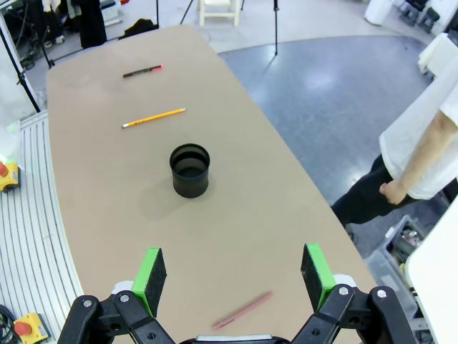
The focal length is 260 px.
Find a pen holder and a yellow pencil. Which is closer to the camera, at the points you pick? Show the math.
Pen holder: at (189, 159), depth ≈ 57.0 cm
Yellow pencil: at (180, 110), depth ≈ 70.0 cm
Depths: 57.0 < 70.0
Closer to the camera: pen holder
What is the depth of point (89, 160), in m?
0.602
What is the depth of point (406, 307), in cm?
124.5
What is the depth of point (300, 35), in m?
2.693
